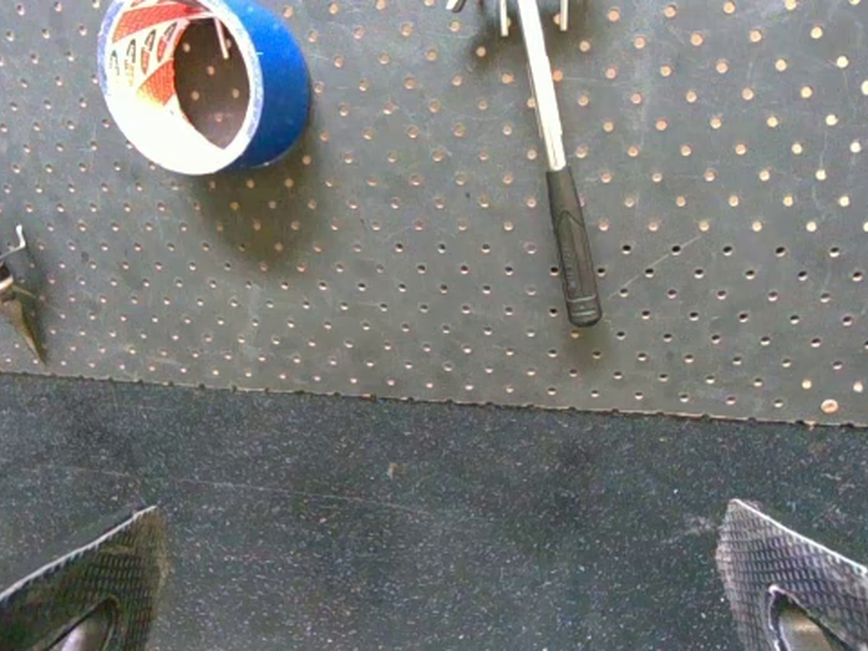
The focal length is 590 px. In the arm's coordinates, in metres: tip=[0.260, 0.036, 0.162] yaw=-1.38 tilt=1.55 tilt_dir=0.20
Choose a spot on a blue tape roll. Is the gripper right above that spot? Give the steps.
Blue tape roll: pixel (203, 76)
Where the gripper would land: below the image
Offset right in the image ~ -0.140 m
Offset up in the image ~ 0.285 m
Image right, in the arm's axes = (cos(yaw), sin(yaw)) = (cos(-1.38), sin(-1.38)) = (0.190, -0.982)
Image up, in the arm's axes = (-sin(yaw), cos(yaw)) = (0.982, 0.190)
Move = offset right * image right + offset up * image up = -0.140 * (0.190, -0.982) + 0.285 * (0.982, 0.190) = (0.253, 0.192) m
New position = tip + move = (0.260, 0.036) + (0.253, 0.192) = (0.513, 0.228) m
Distance to move = sqrt(0.253**2 + 0.192**2) = 0.318 m
Lined up (within 0.02 m)? 0.318 >= 0.02, so no
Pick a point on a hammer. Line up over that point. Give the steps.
Hammer: pixel (556, 172)
Where the gripper would land: below the image
Offset right in the image ~ 0.050 m
Offset up in the image ~ 0.224 m
Image right, in the arm's axes = (cos(yaw), sin(yaw)) = (cos(-1.38), sin(-1.38)) = (0.190, -0.982)
Image up, in the arm's axes = (-sin(yaw), cos(yaw)) = (0.982, 0.190)
Move = offset right * image right + offset up * image up = 0.050 * (0.190, -0.982) + 0.224 * (0.982, 0.190) = (0.229, -0.007) m
New position = tip + move = (0.260, 0.036) + (0.229, -0.007) = (0.489, 0.029) m
Distance to move = sqrt(0.229**2 + (-0.007)**2) = 0.229 m
Lined up already (within 0.02 m)? 0.229 >= 0.02, so no
